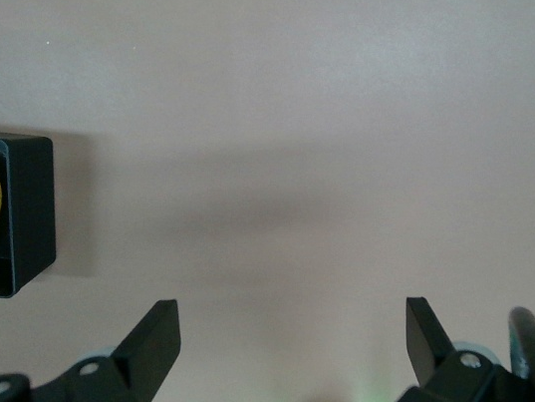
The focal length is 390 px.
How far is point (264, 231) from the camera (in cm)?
65.2
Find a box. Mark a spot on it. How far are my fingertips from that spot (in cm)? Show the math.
Where the fingertips would meet: pixel (292, 304), depth ~ 16.4 cm
Box: pixel (25, 213), depth ~ 57.8 cm
Forward = object depth - fingertip depth = 57.8 - 16.4 = 41.4 cm
Right of the fingertips ~ -43.3 cm
Down from the fingertips ~ 1.6 cm
Total distance = sqrt(forward**2 + right**2 + down**2) = sqrt(41.4**2 + (-43.3)**2 + 1.6**2) = 59.9 cm
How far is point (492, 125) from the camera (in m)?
0.607
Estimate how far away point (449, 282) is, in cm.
65.5
